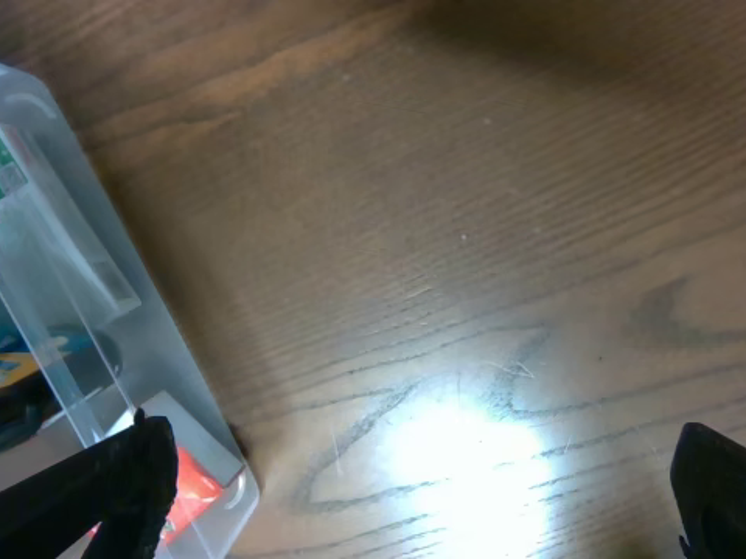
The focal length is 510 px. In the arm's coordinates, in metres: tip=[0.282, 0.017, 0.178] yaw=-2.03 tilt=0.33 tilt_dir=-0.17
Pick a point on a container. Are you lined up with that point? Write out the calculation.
Container: at (14, 180)
Going straight down, the gripper lands at: (457, 303)
Error right in the picture ≈ -0.238 m
Error up in the picture ≈ 0.065 m
Picture right, in the arm's axes = (cos(yaw), sin(yaw)) = (cos(-2.03), sin(-2.03)) = (-0.443, -0.896)
Picture up, in the arm's axes = (-sin(yaw), cos(yaw)) = (0.896, -0.443)
Move = error right · picture right + error up · picture up = -0.238 · (-0.443, -0.896) + 0.065 · (0.896, -0.443) = (0.164, 0.184) m
New position = tip + move = (0.282, 0.017) + (0.164, 0.184) = (0.446, 0.201) m
Length of the move = √(0.164² + 0.184²) = 0.246 m
Lined up (within 0.02 m)? 0.246 ≥ 0.02, so no
